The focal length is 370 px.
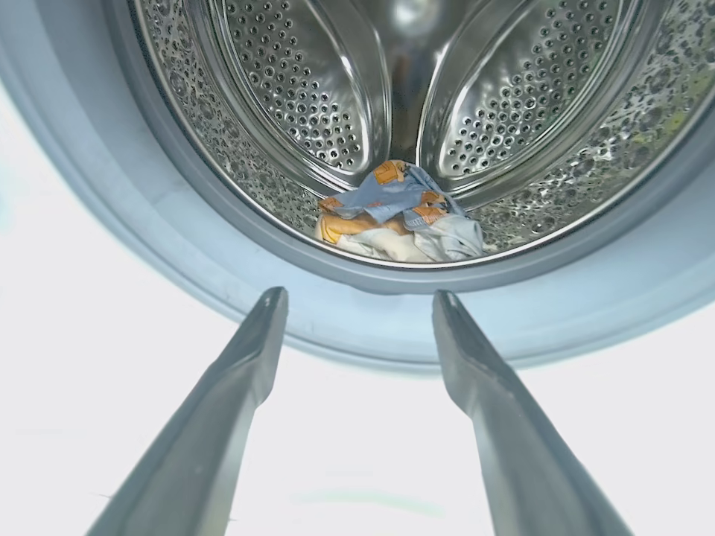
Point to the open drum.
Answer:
[313,97]

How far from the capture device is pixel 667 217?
0.528ft

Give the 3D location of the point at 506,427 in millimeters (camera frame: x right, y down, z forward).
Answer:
(28, 30, 68)

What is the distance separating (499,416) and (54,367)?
0.883ft

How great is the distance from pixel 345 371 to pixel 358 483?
0.374 feet

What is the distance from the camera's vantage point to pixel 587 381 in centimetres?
19.9

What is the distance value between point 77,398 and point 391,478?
0.222 meters

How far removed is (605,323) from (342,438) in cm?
17.7

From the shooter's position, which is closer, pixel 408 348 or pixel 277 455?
pixel 408 348

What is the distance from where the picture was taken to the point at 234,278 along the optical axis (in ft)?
0.660

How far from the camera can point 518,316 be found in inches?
7.33

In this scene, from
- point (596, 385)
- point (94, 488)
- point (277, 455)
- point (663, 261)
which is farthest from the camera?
point (94, 488)

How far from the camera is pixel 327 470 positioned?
266 mm

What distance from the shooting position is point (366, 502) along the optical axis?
0.271 meters

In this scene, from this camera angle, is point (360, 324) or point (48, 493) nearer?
point (360, 324)

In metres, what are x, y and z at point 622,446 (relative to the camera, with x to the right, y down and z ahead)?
(0.167, 0.113, 0.222)

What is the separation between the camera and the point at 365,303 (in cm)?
21.5

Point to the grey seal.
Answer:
(194,217)

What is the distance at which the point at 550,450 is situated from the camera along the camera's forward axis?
0.059 metres
